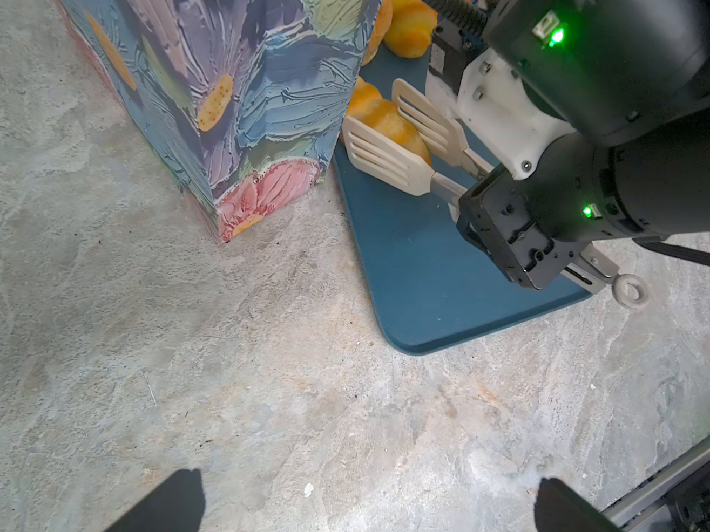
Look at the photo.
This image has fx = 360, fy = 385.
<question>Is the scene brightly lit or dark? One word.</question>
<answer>Bright</answer>
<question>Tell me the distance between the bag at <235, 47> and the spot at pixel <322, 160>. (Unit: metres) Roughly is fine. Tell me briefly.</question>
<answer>Around 0.15 metres.</answer>
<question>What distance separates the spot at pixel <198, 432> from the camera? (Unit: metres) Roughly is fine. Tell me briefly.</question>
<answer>Estimated at 0.27 metres.</answer>
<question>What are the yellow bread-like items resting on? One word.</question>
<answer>Tray</answer>
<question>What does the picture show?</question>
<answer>A black robot arm holds a pair of slotted tongs over yellow bread-like items on a blue tray, beside a colorful floral-patterned bag on a mottled grey surface.</answer>
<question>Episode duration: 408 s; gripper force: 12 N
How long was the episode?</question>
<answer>The episode lasted 408 s.</answer>
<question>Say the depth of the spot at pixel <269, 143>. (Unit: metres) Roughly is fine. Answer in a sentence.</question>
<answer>It's about 0.23 metres away.</answer>
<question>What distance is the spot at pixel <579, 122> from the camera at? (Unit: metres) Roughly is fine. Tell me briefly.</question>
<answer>Around 0.13 metres.</answer>
